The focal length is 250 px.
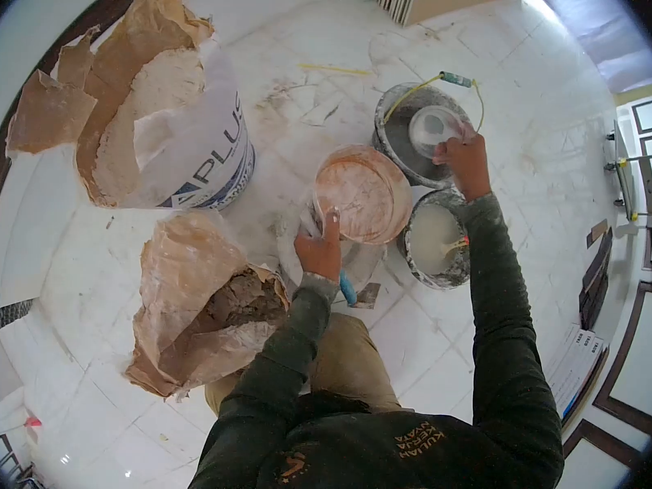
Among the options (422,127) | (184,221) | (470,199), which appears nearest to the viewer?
(470,199)

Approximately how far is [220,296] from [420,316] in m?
0.608

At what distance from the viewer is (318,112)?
0.693m

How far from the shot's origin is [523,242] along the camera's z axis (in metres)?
0.812

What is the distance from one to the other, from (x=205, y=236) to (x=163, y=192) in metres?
0.204

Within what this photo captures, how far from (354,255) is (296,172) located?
28.8cm

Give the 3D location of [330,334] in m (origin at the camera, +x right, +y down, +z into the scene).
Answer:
(0.012, 0.220, 0.594)

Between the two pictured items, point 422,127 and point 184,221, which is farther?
point 184,221

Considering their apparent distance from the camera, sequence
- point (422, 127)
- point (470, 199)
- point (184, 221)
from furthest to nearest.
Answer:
point (184, 221), point (422, 127), point (470, 199)

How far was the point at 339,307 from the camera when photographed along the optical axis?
0.715 metres

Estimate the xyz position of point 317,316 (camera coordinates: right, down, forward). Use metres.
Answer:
(-0.011, 0.103, 0.354)

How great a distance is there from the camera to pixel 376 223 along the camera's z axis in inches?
17.59

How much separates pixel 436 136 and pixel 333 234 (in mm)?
264

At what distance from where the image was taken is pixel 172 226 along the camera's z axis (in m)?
0.422

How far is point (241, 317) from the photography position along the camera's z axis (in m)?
0.645

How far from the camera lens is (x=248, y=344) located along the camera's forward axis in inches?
18.63

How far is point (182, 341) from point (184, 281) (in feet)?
0.598

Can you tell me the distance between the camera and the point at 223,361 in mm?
446

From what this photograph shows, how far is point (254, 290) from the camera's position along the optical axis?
2.026 feet

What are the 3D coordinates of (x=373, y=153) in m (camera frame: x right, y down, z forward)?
(0.087, -0.163, 0.429)

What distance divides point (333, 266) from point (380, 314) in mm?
446
